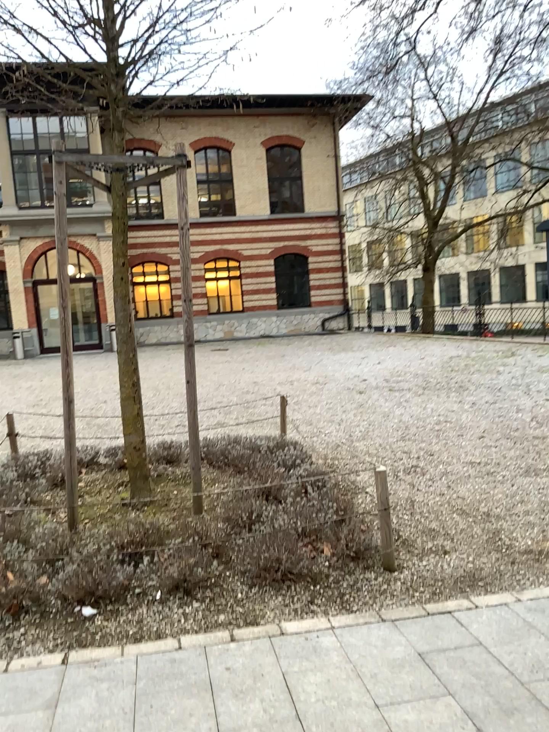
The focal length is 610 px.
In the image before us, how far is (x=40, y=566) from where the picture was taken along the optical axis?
335 centimetres

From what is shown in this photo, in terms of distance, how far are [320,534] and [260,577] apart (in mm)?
503

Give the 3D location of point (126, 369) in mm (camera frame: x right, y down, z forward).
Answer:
(-1075, 79, 4422)

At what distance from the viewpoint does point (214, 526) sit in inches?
150

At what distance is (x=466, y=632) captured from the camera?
9.07ft

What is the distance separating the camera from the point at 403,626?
2.85 m

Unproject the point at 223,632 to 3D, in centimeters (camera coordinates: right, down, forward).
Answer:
(-24, 131, 289)

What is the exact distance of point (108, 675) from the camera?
2547 mm

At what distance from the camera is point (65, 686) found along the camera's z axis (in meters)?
2.47

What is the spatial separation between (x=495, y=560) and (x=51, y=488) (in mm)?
3043

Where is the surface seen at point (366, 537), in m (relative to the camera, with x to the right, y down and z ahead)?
(0.57, 1.10, 3.70)

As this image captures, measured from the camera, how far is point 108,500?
425 centimetres

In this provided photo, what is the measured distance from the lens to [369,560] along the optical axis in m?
3.56

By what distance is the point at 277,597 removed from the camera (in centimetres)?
320

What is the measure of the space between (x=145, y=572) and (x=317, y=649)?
3.63ft
